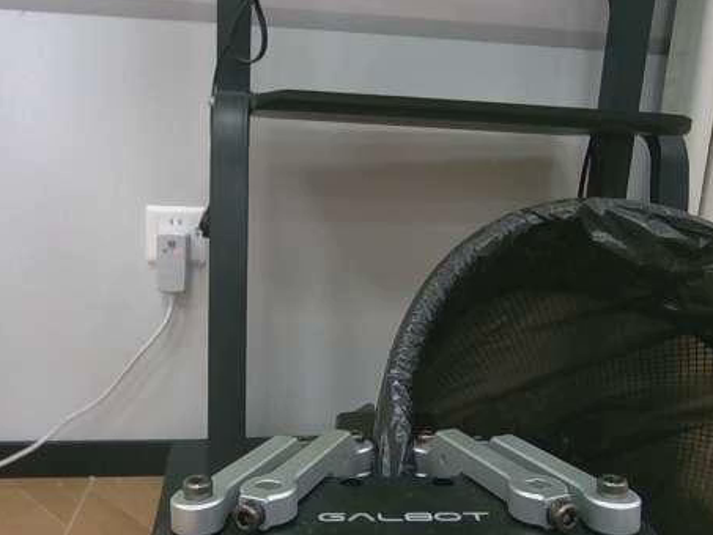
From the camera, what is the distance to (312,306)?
3.178 ft

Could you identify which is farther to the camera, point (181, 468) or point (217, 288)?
point (181, 468)

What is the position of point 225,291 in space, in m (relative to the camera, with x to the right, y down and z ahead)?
(-0.138, 0.026, 0.654)

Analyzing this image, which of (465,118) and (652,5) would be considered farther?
(652,5)

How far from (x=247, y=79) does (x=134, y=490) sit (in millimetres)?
640

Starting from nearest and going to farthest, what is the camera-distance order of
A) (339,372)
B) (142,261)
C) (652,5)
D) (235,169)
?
(235,169) → (652,5) → (142,261) → (339,372)

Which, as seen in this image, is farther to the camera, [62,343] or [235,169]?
[62,343]

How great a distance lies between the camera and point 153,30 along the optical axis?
85.6cm

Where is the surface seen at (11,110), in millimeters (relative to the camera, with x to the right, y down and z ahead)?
(-476, -216, 854)

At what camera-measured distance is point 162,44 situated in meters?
0.862

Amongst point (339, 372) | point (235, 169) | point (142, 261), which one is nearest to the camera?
point (235, 169)

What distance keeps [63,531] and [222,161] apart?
1.896 ft

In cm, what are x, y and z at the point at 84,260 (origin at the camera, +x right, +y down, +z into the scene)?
(-40.1, -1.0, 91.0)

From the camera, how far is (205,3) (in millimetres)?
858

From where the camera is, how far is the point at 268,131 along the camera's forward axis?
0.903 meters

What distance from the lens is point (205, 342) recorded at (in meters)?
0.960

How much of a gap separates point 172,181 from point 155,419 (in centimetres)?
37.7

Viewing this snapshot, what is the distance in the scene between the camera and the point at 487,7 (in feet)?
2.984

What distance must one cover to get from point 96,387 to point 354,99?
0.632 metres

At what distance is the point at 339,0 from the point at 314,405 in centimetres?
61.3

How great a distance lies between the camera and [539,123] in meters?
0.670

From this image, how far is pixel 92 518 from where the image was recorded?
0.872 m

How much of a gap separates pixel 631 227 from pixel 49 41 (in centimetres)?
84.5
